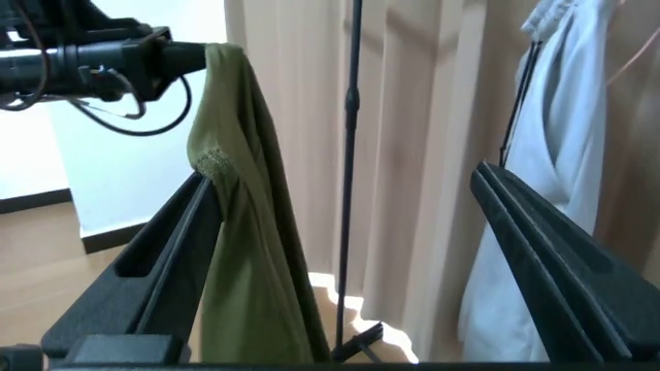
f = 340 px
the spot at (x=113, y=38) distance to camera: 0.364 m.
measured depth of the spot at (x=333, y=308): 1.224 m.
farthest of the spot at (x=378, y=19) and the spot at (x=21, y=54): The spot at (x=378, y=19).
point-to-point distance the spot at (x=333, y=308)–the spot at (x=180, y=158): 1.075 m.
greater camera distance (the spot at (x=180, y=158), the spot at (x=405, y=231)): The spot at (x=180, y=158).
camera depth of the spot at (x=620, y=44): 0.512 m.
